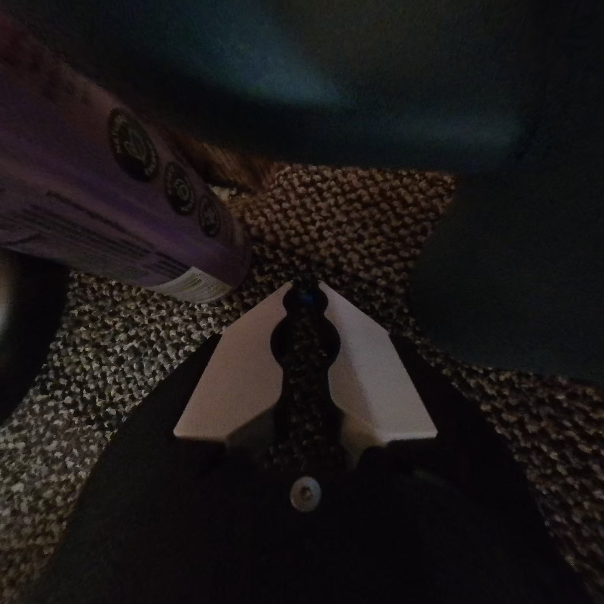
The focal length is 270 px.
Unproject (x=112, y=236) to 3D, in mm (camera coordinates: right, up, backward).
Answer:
(-56, 19, -80)

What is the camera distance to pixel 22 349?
17.1 centimetres

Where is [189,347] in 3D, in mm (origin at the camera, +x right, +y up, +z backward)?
(-68, -28, -163)

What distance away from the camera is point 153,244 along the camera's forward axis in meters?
0.092

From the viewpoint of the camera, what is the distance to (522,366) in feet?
0.291

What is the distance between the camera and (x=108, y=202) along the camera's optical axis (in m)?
0.073

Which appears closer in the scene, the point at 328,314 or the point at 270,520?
the point at 270,520

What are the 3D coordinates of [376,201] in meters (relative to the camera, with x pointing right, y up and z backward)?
(0.045, 0.060, -0.160)

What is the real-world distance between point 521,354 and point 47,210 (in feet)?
0.420

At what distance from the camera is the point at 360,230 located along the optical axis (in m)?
0.159

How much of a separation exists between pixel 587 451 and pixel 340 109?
0.584 ft

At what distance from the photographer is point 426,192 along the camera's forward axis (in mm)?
156

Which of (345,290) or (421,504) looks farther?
(345,290)

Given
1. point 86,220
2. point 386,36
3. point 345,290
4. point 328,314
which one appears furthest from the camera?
point 345,290

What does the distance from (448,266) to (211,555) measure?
8.6 cm

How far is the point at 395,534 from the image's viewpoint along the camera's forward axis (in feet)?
0.143

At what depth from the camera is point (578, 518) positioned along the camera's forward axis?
0.375ft

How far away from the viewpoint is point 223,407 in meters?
0.069

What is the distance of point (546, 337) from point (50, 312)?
249mm

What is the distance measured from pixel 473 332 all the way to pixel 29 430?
0.845ft

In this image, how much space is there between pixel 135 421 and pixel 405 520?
0.063 metres

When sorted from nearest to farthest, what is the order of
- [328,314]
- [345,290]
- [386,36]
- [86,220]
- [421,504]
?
[386,36]
[421,504]
[86,220]
[328,314]
[345,290]

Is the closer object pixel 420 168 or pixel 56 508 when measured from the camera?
pixel 420 168
